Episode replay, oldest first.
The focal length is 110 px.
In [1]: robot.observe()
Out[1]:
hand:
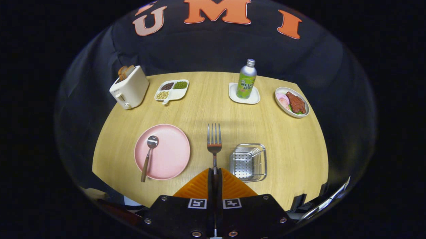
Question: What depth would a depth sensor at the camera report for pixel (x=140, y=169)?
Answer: roughly 26.2 centimetres

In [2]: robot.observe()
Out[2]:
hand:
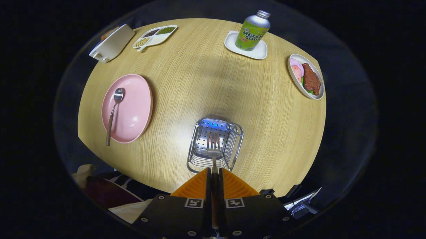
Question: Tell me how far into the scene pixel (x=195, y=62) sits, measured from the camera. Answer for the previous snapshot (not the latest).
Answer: roughly 64.6 centimetres

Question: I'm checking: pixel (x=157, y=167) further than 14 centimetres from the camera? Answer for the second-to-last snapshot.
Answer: yes

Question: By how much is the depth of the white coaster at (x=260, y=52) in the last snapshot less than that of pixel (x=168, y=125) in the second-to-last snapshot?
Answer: 9.6 centimetres

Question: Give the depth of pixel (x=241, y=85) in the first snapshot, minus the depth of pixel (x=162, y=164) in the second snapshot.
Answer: 14.2 centimetres

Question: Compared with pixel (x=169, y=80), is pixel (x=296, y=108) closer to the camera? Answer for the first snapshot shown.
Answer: yes

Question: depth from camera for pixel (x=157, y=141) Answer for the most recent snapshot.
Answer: roughly 25.9 centimetres

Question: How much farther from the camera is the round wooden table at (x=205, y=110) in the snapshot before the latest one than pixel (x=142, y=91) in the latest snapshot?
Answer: 18.4 centimetres

